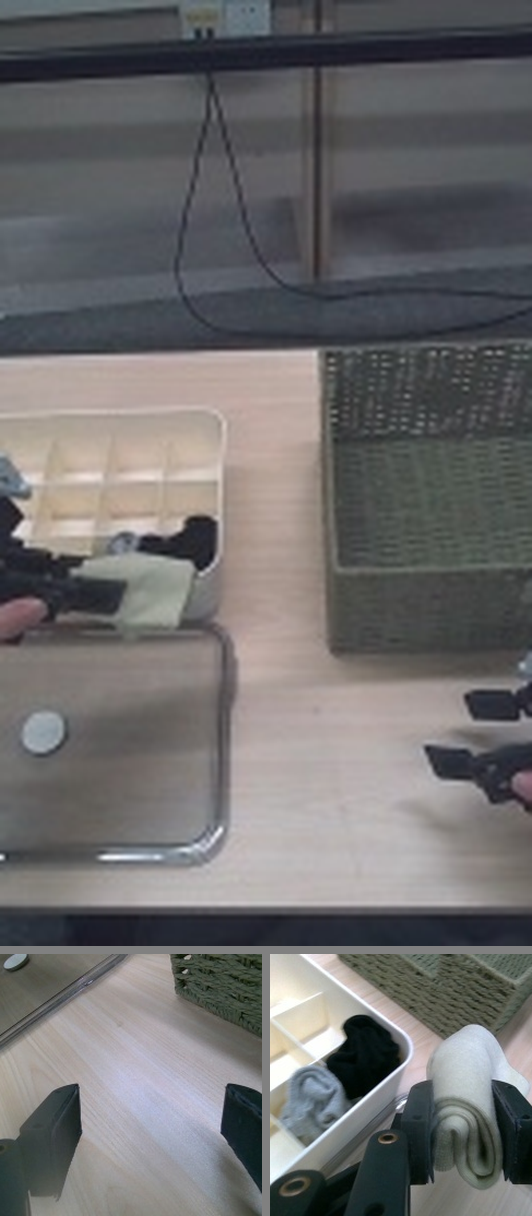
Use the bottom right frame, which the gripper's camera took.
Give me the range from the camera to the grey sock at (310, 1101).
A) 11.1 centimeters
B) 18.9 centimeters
B)
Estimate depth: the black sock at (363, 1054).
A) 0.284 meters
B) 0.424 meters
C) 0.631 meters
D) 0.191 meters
D)
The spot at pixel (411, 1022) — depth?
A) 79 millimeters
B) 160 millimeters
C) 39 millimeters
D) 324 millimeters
D)
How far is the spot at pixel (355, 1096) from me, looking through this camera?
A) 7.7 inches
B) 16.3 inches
A)
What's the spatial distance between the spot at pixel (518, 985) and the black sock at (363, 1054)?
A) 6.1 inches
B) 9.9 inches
A)
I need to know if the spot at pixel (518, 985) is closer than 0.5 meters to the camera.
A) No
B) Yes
B)
